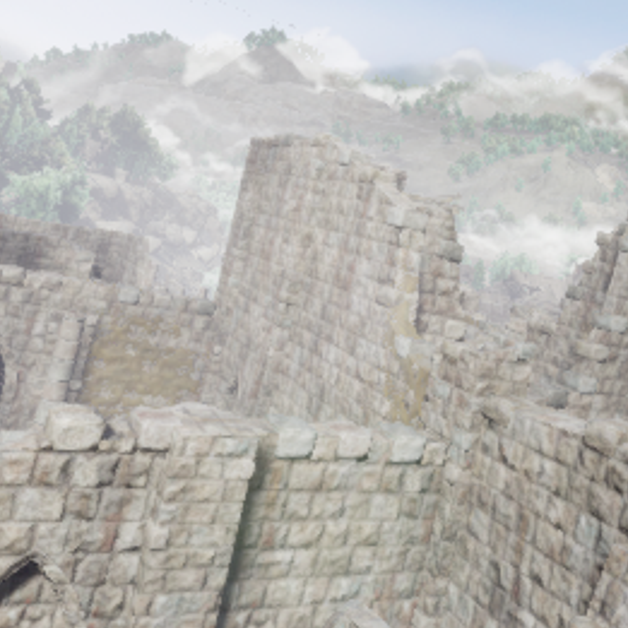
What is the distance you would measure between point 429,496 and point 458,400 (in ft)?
5.90

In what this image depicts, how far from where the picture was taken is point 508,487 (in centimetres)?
1390

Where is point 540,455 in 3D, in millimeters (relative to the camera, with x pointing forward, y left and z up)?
(13260, -3884, -2323)

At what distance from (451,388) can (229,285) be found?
44.6 feet

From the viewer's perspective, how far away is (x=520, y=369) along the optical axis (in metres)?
14.9

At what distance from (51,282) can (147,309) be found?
10.1 feet

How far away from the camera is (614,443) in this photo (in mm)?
11737

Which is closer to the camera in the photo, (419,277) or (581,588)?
(581,588)

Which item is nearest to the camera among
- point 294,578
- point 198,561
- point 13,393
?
point 198,561

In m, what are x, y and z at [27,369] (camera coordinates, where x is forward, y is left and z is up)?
(25.67, 8.50, -1.40)

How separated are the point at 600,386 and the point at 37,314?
17.1 metres

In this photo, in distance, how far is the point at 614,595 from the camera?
10.8m

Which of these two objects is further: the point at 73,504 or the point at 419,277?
the point at 419,277

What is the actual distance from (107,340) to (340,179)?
32.0ft

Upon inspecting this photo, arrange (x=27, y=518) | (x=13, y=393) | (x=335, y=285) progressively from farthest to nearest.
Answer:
(x=13, y=393), (x=335, y=285), (x=27, y=518)

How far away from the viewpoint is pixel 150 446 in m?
12.6

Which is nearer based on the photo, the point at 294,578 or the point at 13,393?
the point at 294,578

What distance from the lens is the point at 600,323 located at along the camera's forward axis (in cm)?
2238

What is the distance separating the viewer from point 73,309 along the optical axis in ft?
84.2

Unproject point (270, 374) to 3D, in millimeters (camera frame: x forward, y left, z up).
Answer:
(23216, 1081, -1548)

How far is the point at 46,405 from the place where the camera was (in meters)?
25.6

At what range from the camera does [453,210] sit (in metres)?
24.8

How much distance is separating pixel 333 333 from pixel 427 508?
6.65 metres
